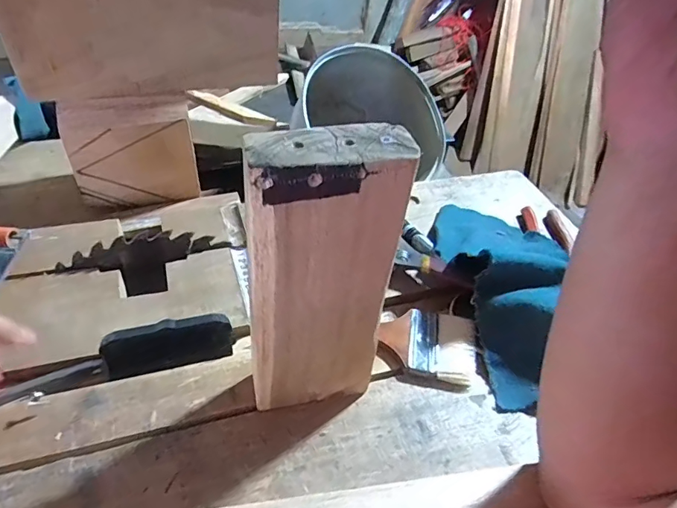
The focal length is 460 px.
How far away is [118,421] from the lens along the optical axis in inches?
14.63

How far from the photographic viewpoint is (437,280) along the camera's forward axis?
0.494 m

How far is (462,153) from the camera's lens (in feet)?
8.133

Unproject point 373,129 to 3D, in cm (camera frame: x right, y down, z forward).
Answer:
(2.1, -7.4, 27.6)

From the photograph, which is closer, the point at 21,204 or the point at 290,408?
the point at 290,408

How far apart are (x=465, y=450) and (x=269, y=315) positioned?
207mm

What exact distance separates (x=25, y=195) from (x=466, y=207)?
1.939 ft

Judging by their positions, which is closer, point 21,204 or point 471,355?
point 471,355

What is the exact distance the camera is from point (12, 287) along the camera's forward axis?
44.6 cm

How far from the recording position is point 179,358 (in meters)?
0.418

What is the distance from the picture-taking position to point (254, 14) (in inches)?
19.38

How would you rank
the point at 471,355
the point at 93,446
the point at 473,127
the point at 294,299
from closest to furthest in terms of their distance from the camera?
the point at 294,299, the point at 93,446, the point at 471,355, the point at 473,127

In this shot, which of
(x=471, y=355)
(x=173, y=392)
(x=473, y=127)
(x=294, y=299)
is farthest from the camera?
(x=473, y=127)

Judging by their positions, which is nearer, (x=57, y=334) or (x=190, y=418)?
(x=190, y=418)

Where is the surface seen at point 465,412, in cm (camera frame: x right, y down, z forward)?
(11.1, 14.0, 41.2)

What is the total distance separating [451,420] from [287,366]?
15.6cm

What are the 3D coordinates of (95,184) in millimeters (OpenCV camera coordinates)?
(-297, -85, 559)

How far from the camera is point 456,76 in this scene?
8.383 feet

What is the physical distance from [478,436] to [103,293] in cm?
38.2

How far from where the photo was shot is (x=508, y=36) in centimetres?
213.8

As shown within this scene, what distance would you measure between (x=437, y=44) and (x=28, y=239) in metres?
2.471

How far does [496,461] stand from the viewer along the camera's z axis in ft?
1.263

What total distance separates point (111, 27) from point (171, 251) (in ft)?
0.785
